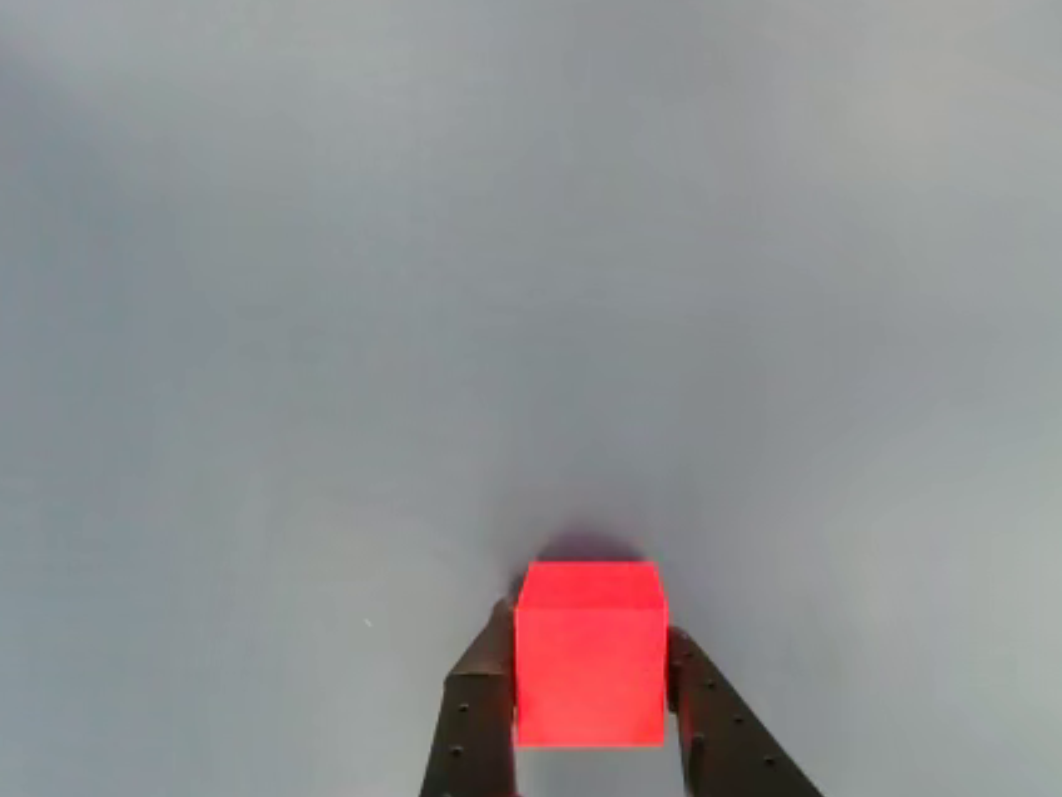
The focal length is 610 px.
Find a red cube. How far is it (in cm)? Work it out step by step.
Pixel: (592, 617)
Edges: (517, 654), (665, 654)
Size in the image = 665 - 517 = 148 px
True size ≈ 2.9 cm
Depth = focal length × true size / size in the image = 610 × 2.9 / 148 = 12.0 cm
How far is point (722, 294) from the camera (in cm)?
14.7
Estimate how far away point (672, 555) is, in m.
0.152
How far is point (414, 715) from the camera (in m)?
0.155
